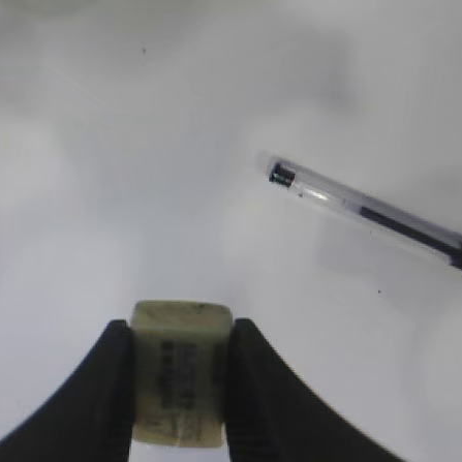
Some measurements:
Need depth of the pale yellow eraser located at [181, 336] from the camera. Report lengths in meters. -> roughly 0.104 m
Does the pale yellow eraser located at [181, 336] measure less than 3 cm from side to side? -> yes
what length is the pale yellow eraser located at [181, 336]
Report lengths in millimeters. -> roughly 32 mm
